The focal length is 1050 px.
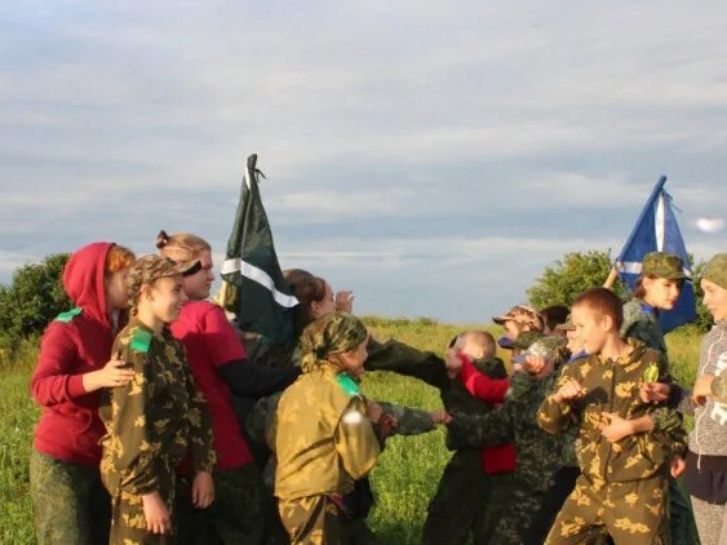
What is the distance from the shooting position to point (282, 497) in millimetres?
4927

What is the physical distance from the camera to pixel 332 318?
4989 millimetres

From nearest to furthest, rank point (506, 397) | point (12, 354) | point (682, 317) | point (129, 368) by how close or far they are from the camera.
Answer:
1. point (129, 368)
2. point (506, 397)
3. point (682, 317)
4. point (12, 354)

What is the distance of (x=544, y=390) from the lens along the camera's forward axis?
5634 mm

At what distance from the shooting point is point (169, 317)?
4678mm

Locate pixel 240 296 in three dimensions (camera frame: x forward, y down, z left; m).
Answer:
(5.91, 0.14, 0.69)

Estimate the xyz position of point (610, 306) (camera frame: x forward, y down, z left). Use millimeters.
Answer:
(5009, 165, -1188)

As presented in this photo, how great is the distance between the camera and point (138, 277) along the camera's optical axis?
4672 mm

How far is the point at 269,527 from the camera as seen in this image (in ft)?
17.7

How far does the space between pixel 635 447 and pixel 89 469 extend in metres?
2.53

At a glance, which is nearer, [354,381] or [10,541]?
[354,381]

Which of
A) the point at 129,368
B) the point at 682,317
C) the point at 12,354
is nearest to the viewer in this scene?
the point at 129,368

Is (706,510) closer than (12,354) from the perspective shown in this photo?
Yes

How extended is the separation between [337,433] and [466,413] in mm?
1212

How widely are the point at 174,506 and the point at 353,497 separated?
34.5 inches

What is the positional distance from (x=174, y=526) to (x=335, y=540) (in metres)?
0.81

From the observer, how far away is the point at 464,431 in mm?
5635

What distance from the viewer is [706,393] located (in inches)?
165

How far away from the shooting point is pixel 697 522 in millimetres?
4686

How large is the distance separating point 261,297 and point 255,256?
0.81 ft

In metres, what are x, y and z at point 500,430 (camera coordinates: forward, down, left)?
(5.68, 0.86, -0.75)

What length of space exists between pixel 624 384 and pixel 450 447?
3.87 feet

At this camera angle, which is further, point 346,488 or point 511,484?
point 511,484
